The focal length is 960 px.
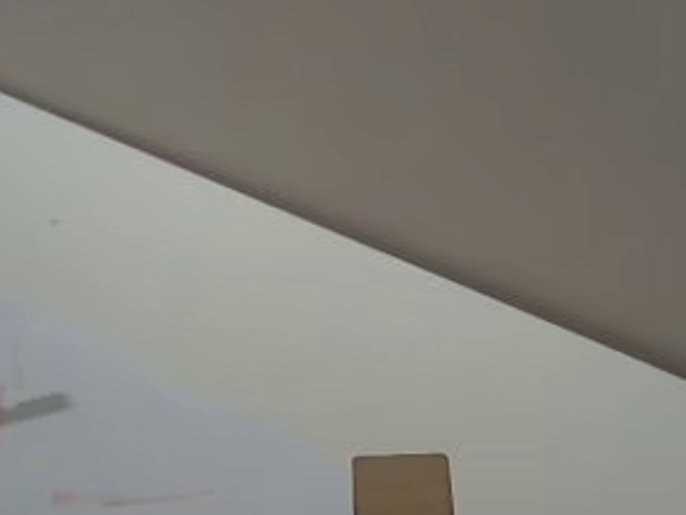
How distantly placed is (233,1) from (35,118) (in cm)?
17.9

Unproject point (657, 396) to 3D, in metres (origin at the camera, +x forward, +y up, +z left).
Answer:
(0.394, -0.059, -0.132)

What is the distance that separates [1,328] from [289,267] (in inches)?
5.30

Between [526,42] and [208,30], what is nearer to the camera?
[526,42]

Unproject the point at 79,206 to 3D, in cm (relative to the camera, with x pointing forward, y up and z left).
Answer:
(51.2, 2.6, 13.8)

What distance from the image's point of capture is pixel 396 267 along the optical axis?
1.563 ft

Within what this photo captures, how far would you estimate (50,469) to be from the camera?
34.7cm

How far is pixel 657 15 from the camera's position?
37.4 centimetres

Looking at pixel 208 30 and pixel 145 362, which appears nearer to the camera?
pixel 145 362

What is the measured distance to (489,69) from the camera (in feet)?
1.393

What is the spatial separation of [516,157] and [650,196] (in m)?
0.063

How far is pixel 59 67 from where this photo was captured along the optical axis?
1.977 feet

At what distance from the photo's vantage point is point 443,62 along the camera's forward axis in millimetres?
437

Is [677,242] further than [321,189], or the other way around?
[321,189]

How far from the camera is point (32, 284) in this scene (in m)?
0.449

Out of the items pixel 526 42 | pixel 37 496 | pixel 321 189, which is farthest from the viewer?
pixel 321 189

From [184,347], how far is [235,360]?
0.023m

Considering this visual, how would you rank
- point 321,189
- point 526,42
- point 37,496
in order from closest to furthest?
point 37,496
point 526,42
point 321,189

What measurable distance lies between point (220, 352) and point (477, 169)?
0.144m

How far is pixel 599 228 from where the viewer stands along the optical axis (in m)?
0.417

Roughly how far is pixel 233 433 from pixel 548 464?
0.121m

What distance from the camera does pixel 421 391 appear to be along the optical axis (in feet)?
1.286

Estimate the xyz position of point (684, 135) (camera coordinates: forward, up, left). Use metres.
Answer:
(0.382, 0.049, -0.137)
